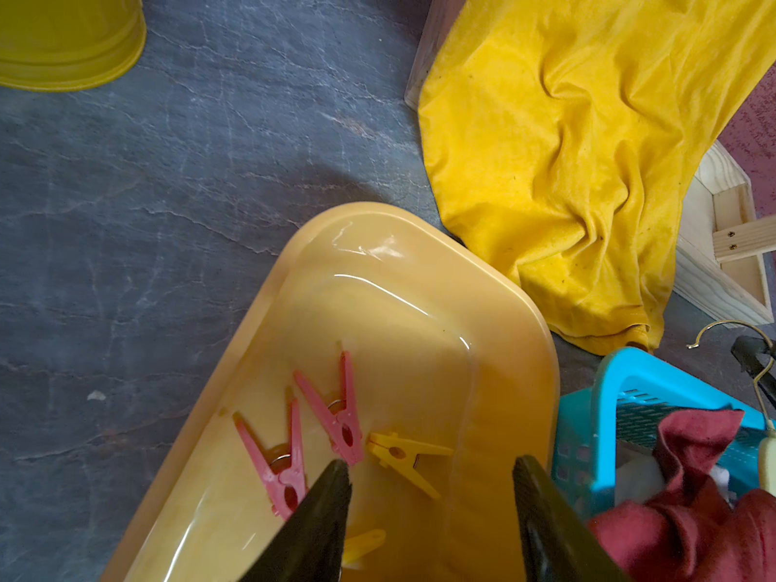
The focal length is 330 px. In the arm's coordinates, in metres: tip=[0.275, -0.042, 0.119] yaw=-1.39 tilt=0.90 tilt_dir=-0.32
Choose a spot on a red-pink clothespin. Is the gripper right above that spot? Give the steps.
Red-pink clothespin: pixel (340, 423)
Spot straight below the gripper: (339, 436)
Offset right in the picture: about 0.000 m
Offset up in the picture: about 0.006 m
Picture right, in the arm's axes = (cos(yaw), sin(yaw)) = (cos(-1.39), sin(-1.39)) = (0.180, -0.984)
Picture up, in the arm's axes = (-sin(yaw), cos(yaw)) = (0.984, 0.180)
Move = offset right * picture right + offset up * picture up = 0.000 * (0.180, -0.984) + 0.006 * (0.984, 0.180) = (0.006, 0.001) m
Target = tip + move = (0.275, -0.042) + (0.006, 0.001) = (0.281, -0.041) m
Length of the move = sqrt(0.006^2 + 0.001^2) = 0.006 m
Lined up (within 0.02 m)? 0.006 < 0.02, so yes
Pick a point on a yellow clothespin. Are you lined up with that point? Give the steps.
Yellow clothespin: pixel (398, 451)
Spot straight below the gripper: (339, 436)
Offset right in the picture: about 0.036 m
Offset up in the picture: about -0.010 m
Picture right, in the arm's axes = (cos(yaw), sin(yaw)) = (cos(-1.39), sin(-1.39)) = (0.180, -0.984)
Picture up, in the arm's axes = (-sin(yaw), cos(yaw)) = (0.984, 0.180)
Move = offset right * picture right + offset up * picture up = 0.036 * (0.180, -0.984) + (-0.010) * (0.984, 0.180) = (-0.003, -0.037) m
Target = tip + move = (0.275, -0.042) + (-0.003, -0.037) = (0.272, -0.079) m
Length of the move = sqrt((-0.003)^2 + (-0.037)^2) = 0.037 m
Lined up (within 0.02 m)? 0.037 >= 0.02, so no
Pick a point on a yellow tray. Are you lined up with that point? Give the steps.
Yellow tray: pixel (373, 287)
Spot straight below the gripper: (339, 436)
Offset right in the picture: about 0.016 m
Offset up in the picture: about 0.080 m
Picture right, in the arm's axes = (cos(yaw), sin(yaw)) = (cos(-1.39), sin(-1.39)) = (0.180, -0.984)
Picture up, in the arm's axes = (-sin(yaw), cos(yaw)) = (0.984, 0.180)
Move = offset right * picture right + offset up * picture up = 0.016 * (0.180, -0.984) + 0.080 * (0.984, 0.180) = (0.082, -0.001) m
Target = tip + move = (0.275, -0.042) + (0.082, -0.001) = (0.357, -0.043) m
Length of the move = sqrt(0.082^2 + (-0.001)^2) = 0.082 m
Lined up (within 0.02 m)? 0.082 >= 0.02, so no
